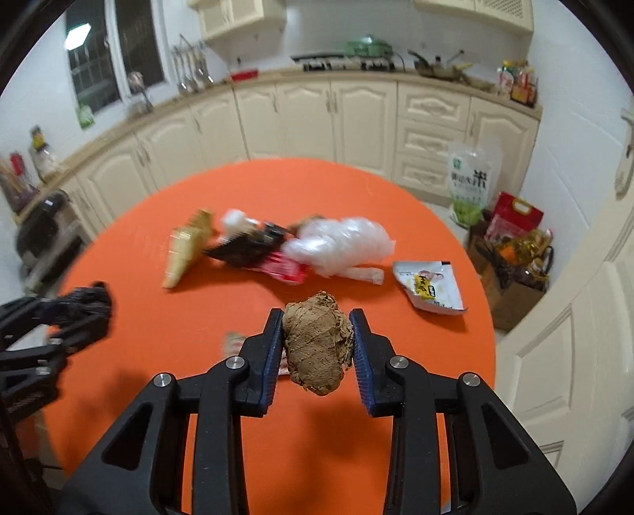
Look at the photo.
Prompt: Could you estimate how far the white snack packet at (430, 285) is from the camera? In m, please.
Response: 0.190

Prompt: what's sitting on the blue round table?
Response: the table's orange, with wrappers and plastic on it

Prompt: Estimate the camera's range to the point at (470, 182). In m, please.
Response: 1.104

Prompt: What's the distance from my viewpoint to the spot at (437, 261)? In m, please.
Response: 0.209

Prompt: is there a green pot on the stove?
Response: yep, on the back counter

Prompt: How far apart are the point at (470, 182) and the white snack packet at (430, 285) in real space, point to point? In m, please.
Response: 1.262

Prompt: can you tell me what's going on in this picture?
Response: a black gripper holds a crumpled brown ball over an orange table scattered with wrappers and plastic, in a kitchen with cream cabinets.

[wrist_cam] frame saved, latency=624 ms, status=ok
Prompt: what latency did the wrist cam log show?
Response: it logged a latency of 624 ms.

